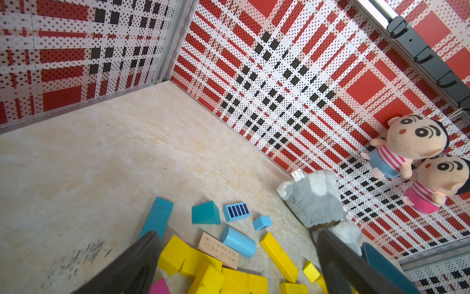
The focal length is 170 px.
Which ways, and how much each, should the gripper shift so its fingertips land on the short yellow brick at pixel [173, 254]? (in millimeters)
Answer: 85mm to the left, 132mm down and 72mm forward, relative to the hand.
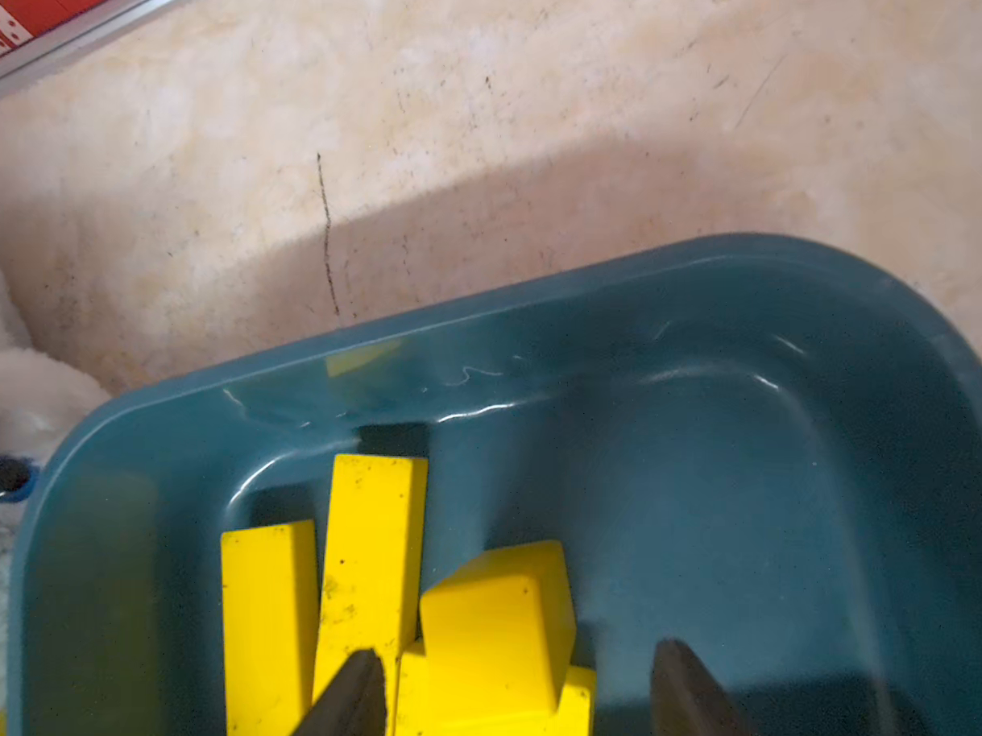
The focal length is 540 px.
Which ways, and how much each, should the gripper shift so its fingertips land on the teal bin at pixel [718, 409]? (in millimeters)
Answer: 64mm to the right, 5mm up and 87mm forward, relative to the hand.
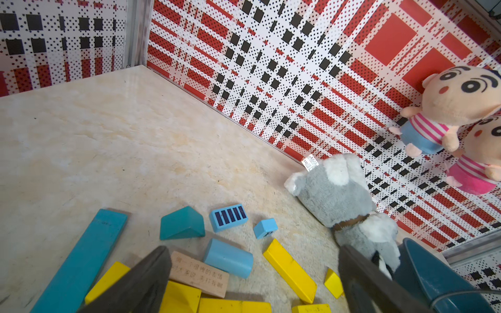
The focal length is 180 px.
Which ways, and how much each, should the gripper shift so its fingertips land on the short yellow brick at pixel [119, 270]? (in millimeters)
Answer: 125mm to the left, 75mm down and 38mm forward, relative to the hand.
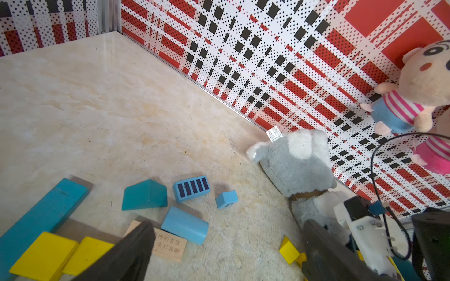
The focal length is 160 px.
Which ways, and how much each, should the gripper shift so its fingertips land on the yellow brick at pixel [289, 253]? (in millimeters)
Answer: 113mm to the right, 215mm down and 106mm forward, relative to the hand.
